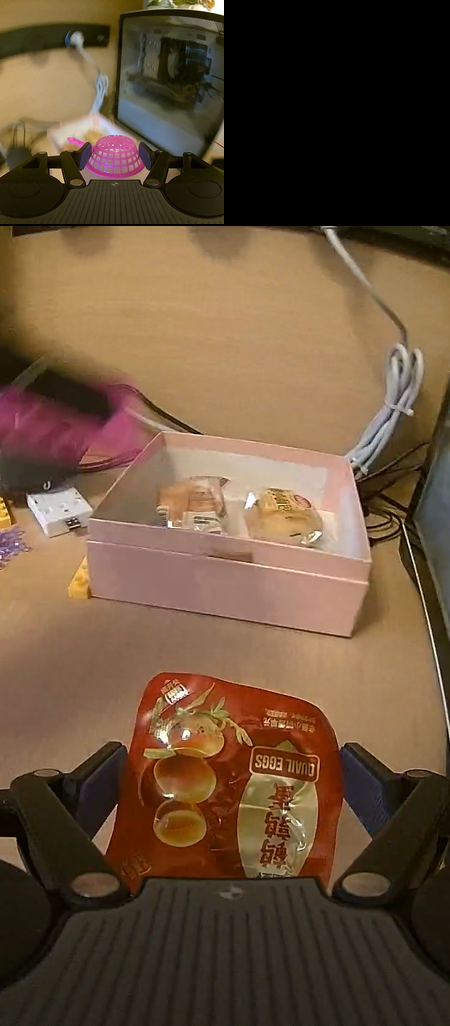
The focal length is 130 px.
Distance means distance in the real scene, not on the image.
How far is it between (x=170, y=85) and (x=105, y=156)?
282 mm

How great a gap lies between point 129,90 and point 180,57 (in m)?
0.213

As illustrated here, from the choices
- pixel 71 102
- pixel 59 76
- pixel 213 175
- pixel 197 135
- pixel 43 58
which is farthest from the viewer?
pixel 71 102

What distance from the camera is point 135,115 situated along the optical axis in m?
0.453

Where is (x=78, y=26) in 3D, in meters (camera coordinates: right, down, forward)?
(-0.106, -0.264, 0.333)

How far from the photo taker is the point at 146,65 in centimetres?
35.9

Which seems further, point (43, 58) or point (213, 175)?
point (43, 58)

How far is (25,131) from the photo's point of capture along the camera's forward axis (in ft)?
1.188

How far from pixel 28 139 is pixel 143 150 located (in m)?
0.414

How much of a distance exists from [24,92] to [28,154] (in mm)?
181

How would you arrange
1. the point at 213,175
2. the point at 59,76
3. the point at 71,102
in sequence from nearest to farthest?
1. the point at 213,175
2. the point at 59,76
3. the point at 71,102

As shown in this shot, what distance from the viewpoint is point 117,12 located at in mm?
393

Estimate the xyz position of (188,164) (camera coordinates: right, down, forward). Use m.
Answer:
(0.051, 0.035, 0.071)

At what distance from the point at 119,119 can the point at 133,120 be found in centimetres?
8.1

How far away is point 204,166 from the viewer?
0.066 m

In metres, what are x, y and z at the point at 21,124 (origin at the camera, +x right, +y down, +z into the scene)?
(-0.293, 0.037, 0.343)

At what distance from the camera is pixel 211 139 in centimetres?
25.4

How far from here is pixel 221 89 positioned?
0.696 ft

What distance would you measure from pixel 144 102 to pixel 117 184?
369 millimetres

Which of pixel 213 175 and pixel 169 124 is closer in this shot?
pixel 213 175

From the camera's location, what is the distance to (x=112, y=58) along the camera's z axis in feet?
1.585

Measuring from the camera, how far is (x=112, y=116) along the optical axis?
1.882 feet

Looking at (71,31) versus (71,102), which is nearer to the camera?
(71,31)
